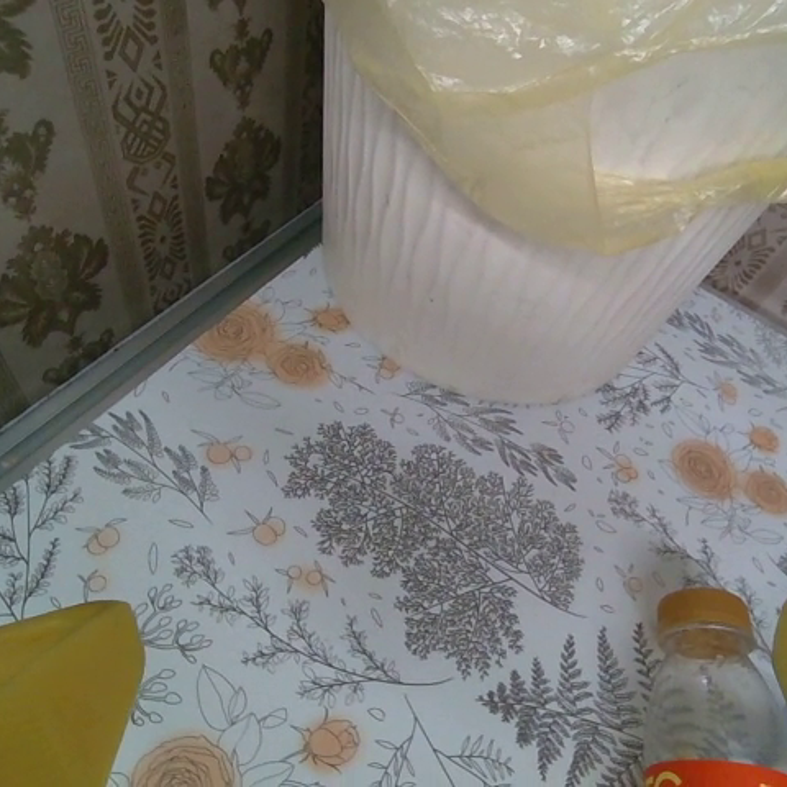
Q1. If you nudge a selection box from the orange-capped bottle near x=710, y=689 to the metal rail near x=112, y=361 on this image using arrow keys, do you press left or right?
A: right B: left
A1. B

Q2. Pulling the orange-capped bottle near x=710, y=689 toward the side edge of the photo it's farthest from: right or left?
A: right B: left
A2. B

